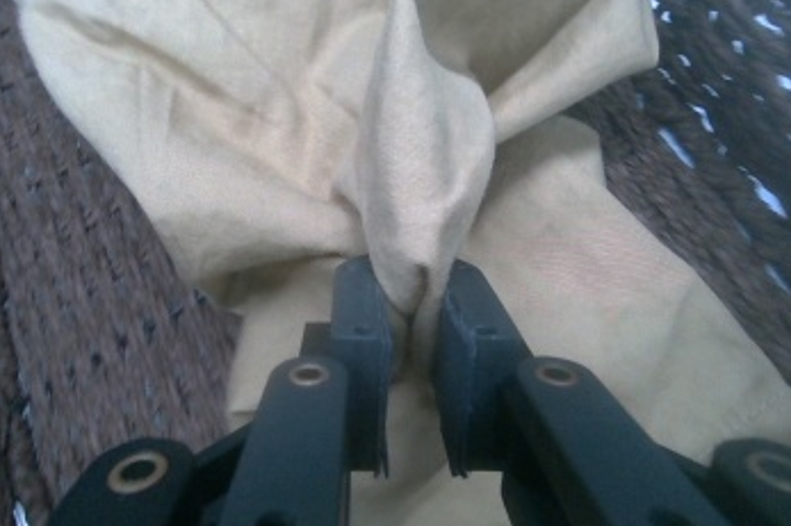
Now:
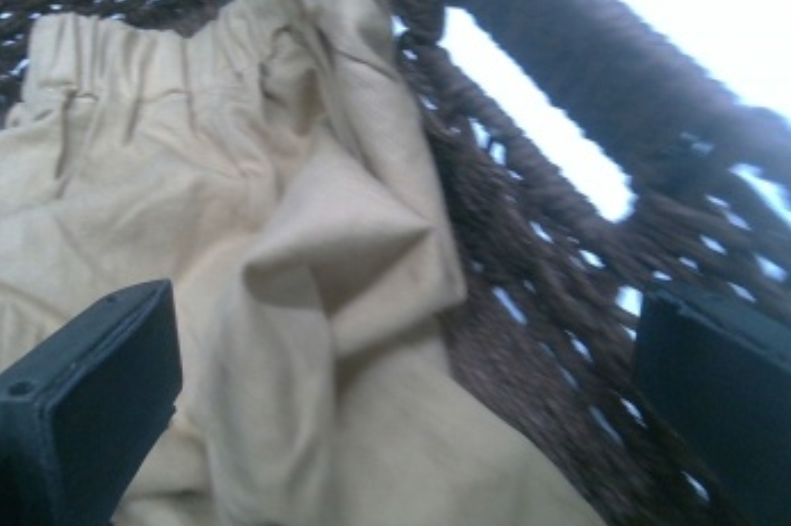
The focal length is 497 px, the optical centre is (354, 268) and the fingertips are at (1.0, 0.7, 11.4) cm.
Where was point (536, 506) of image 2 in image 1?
[693, 338]
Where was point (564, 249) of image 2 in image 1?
out of view
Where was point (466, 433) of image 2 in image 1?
[625, 255]
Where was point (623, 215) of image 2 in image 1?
out of view
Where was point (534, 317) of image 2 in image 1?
[709, 160]
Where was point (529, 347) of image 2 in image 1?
[700, 193]
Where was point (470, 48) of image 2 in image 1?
out of view
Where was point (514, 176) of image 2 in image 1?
out of view
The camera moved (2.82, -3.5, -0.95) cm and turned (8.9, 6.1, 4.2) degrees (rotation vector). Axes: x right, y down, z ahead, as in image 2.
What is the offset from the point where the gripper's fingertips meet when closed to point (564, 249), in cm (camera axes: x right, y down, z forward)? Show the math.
Match in image 1: out of view, so can't triangulate
Depth ≈ 14.2 cm
Right of the camera = (x − centre x) × depth ÷ focal length = (564 − 354) × 14.2 ÷ 497 = 6.0 cm
Down from the camera = (y − centre y) × depth ÷ focal length = (249 − 268) × 14.2 ÷ 497 = -0.5 cm
Offset = (right, down, depth) − fingertips = (6.0, -0.5, 14.2) − (1.0, 0.7, 11.4) = (5.0, -1.2, 2.8) cm
Between the fingers? no
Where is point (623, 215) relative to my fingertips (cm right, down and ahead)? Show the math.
Match in image 1: out of view, so can't triangulate
Depth ≈ 12.0 cm
Right of the camera = (x − centre x) × depth ÷ focal length = (623 − 354) × 12.0 ÷ 497 = 6.5 cm
Down from the camera = (y − centre y) × depth ÷ focal length = (215 − 268) × 12.0 ÷ 497 = -1.3 cm
Offset = (right, down, depth) − fingertips = (6.5, -1.3, 12.0) − (1.0, 0.7, 11.4) = (5.5, -2.0, 0.6) cm
Between the fingers? no
